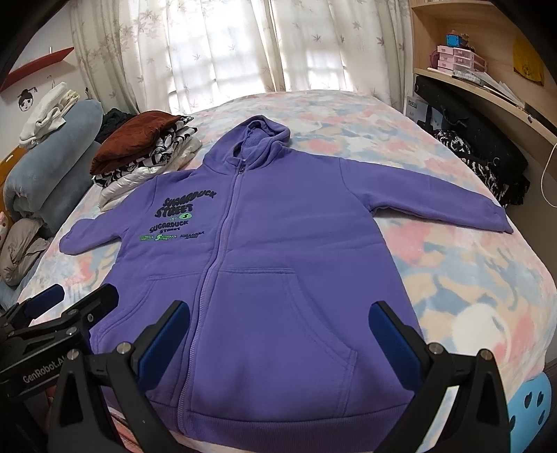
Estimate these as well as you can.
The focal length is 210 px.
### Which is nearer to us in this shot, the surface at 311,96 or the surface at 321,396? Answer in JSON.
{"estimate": "surface at 321,396"}

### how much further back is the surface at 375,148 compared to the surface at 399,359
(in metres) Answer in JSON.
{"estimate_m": 0.440}

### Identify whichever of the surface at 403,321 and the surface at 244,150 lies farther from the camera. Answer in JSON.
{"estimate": "surface at 244,150"}

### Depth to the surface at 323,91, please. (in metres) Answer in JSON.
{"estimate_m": 1.008}

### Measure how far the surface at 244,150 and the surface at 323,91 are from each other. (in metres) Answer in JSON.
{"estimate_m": 0.856}

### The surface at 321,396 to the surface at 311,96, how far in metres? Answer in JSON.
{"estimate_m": 1.226}

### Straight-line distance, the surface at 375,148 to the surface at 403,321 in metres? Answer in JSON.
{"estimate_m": 0.484}

